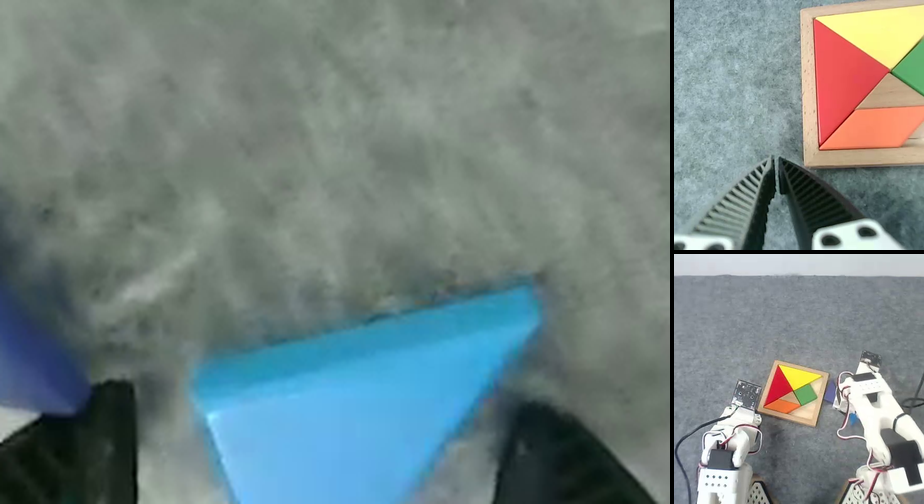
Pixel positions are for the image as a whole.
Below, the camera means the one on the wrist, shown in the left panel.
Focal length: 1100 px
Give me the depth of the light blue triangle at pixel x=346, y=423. The distance between the lens and the light blue triangle at pixel x=346, y=423 is 120 mm.
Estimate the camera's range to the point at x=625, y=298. From the lens, the point at x=625, y=298 is about 119 mm away.
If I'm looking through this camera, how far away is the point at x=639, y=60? The camera sees the point at x=639, y=60 at a depth of 108 mm.
